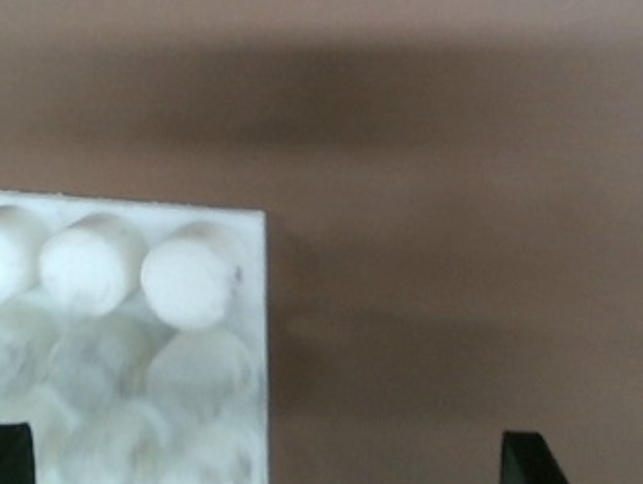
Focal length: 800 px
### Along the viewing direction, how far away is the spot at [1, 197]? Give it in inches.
9.5 inches

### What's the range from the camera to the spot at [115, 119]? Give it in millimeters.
225 millimeters

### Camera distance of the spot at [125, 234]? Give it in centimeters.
21.4 centimeters

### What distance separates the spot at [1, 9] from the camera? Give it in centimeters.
22.3 centimeters

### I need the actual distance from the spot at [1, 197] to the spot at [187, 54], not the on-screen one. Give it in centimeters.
7.6 centimeters

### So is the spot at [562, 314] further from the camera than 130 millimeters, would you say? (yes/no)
yes

